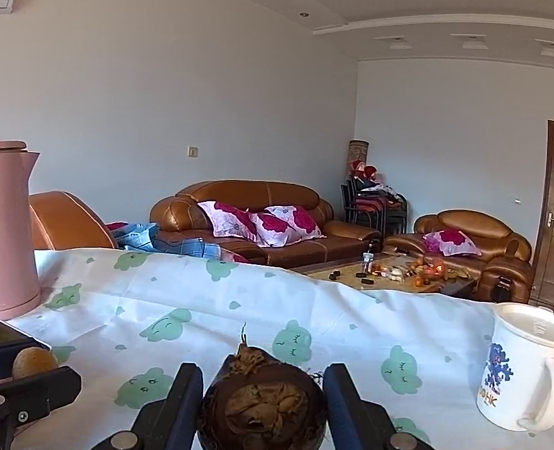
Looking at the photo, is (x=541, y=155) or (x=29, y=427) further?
(x=541, y=155)

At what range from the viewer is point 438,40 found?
341.2 centimetres

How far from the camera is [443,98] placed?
388.0 centimetres

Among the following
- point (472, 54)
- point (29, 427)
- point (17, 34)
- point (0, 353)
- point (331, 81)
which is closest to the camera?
point (0, 353)

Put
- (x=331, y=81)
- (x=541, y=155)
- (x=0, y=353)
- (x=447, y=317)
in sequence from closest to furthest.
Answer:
(x=0, y=353)
(x=447, y=317)
(x=541, y=155)
(x=331, y=81)

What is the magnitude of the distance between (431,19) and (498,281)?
2674 millimetres

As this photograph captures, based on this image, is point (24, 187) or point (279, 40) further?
point (279, 40)

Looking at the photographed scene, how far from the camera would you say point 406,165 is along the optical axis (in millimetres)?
4239

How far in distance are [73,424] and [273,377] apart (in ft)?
0.67

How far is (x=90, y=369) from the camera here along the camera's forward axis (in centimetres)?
27.8

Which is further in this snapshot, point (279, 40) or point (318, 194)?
point (318, 194)

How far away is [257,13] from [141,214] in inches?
94.58

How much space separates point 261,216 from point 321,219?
1.01 metres

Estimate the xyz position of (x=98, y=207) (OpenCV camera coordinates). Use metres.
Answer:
(-1.337, -0.170, 2.440)

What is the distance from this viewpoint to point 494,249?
302.2 centimetres

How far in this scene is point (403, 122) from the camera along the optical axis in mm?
4255

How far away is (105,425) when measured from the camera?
0.21 metres

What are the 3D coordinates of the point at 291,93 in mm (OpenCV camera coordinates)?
(166, -1471, 3789)

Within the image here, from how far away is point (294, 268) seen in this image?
99.78 inches

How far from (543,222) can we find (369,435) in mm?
4280

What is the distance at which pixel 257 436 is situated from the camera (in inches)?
3.48

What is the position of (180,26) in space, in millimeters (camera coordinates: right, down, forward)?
(-807, -1786, 2715)

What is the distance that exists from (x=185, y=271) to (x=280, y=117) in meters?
3.50
